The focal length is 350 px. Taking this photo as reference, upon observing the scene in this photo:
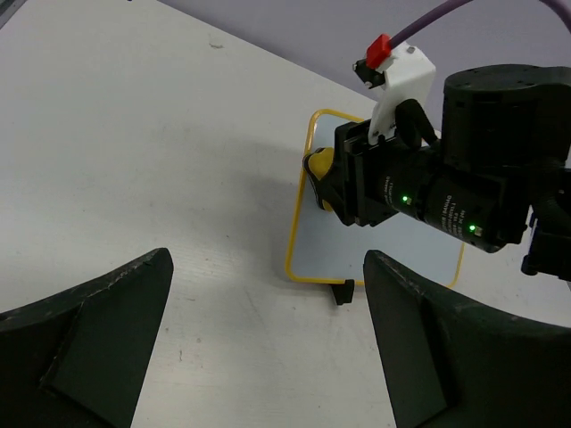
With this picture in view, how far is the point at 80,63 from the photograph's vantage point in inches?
18.88

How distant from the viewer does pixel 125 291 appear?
107mm

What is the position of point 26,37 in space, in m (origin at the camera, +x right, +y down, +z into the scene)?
(-0.337, -0.240, 0.463)

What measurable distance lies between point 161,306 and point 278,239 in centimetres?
34.2

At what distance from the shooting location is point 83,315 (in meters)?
0.085

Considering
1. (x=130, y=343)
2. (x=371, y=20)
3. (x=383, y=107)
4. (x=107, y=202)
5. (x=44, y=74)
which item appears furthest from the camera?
(x=371, y=20)

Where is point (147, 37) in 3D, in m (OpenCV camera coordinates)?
(-0.213, -0.293, 0.563)

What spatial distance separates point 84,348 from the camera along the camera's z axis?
85 millimetres

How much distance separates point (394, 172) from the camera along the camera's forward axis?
0.289 meters

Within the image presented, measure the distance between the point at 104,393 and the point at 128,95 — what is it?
478 mm

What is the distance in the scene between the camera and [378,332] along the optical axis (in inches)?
4.97

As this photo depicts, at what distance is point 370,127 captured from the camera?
29.1cm

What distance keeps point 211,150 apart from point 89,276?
0.236 meters

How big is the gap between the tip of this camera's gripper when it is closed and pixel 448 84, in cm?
16.2

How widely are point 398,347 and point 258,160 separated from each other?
1.480ft

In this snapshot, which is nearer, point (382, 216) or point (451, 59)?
point (382, 216)

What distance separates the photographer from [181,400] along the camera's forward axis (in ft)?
1.099

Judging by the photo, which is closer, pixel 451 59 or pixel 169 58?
pixel 169 58

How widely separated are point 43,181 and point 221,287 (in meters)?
0.229

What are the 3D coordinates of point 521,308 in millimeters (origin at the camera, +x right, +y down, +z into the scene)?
(445, 166, 635)

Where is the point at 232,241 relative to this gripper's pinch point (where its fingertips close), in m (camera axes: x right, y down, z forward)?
(-0.054, 0.013, 0.296)

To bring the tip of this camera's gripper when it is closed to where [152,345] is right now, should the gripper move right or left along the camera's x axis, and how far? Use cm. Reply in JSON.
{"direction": "left", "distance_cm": 4.2}

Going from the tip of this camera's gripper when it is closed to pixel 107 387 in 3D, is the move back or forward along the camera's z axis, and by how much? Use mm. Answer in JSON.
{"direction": "back", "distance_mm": 53}

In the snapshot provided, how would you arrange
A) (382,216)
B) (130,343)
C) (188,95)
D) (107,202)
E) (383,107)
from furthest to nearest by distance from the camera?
(188,95) → (107,202) → (382,216) → (383,107) → (130,343)

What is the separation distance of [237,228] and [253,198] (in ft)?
0.188

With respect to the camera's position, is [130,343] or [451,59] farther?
[451,59]

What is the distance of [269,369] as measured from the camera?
1.267ft
